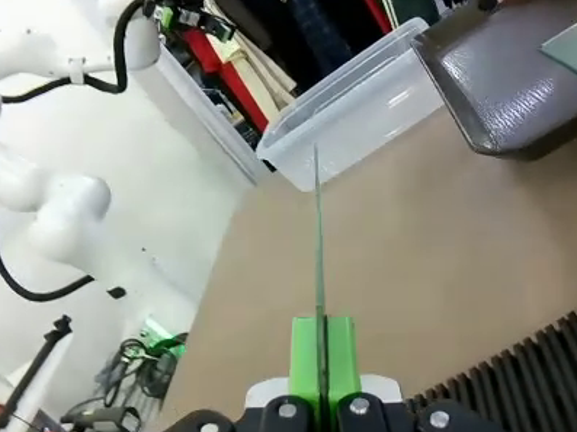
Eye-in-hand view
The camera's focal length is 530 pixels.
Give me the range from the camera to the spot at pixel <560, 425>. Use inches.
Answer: 9.1 in
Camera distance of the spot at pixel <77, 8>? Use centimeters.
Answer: 181.5 cm
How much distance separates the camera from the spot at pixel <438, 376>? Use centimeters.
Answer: 34.7 cm
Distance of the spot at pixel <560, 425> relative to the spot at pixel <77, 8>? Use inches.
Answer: 81.3 in
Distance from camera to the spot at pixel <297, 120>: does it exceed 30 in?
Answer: Yes
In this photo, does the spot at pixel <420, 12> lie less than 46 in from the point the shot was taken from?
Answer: No
